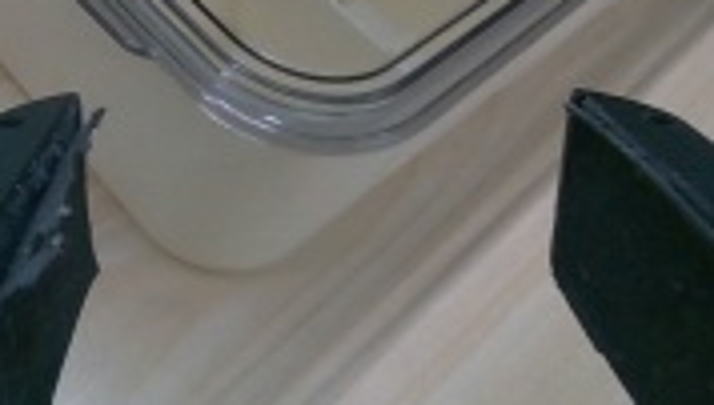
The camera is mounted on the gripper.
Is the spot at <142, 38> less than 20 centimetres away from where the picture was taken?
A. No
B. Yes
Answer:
B.
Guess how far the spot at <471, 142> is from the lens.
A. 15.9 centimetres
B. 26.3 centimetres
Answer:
B.
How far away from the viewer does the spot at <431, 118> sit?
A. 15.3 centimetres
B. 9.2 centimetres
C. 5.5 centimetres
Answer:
A.
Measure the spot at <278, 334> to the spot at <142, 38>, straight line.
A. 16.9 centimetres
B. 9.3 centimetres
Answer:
B.
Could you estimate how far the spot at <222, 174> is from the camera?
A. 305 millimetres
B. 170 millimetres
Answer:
B.
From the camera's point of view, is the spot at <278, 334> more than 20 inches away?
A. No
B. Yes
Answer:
A.
